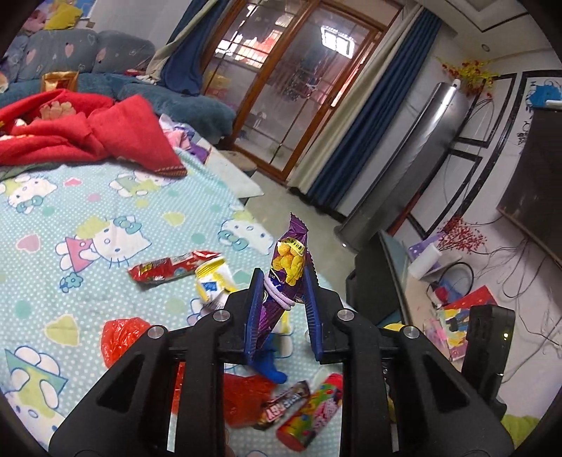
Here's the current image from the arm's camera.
How far off is the red wrapper at <169, 269> from whoever took this picture?
=> 20.4 centimeters.
Identify the one closer to the camera: the purple snack packet at <290, 264> or pixel <352, 111>.
=> The purple snack packet at <290, 264>.
Find the depth of the yellow-white packet at <213, 281>.
=> 20.3 centimeters.
